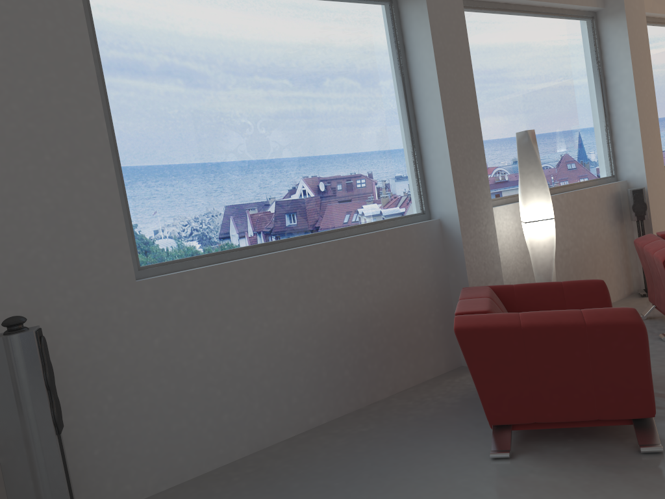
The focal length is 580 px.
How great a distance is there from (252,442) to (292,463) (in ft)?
1.19

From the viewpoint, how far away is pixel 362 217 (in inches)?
169

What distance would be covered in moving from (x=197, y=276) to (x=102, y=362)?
27.8 inches

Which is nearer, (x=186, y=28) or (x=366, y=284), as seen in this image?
(x=186, y=28)

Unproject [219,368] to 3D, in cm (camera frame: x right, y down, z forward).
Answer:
(-69, 72, 349)

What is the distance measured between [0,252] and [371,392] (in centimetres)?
252

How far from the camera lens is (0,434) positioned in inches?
97.9

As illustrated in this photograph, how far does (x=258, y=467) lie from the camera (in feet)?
11.1

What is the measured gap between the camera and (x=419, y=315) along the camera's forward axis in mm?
4409

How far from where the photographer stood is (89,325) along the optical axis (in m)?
3.09

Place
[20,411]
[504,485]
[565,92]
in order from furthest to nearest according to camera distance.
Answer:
[565,92]
[504,485]
[20,411]

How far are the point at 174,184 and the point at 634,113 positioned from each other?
485 centimetres

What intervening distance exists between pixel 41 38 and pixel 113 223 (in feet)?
3.36

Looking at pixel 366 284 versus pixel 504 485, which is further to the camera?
pixel 366 284

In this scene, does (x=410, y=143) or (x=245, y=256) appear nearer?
(x=245, y=256)

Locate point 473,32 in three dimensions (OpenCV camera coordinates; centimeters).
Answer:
(124, -190, 504)

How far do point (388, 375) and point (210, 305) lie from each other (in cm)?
149

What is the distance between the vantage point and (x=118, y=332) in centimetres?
317

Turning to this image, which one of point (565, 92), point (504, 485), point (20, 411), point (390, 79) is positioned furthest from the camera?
point (565, 92)

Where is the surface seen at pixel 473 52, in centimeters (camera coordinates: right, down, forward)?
(123, -172, 503)

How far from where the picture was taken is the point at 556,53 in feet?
18.7

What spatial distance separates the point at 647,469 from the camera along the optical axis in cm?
266

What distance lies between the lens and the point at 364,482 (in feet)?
9.78
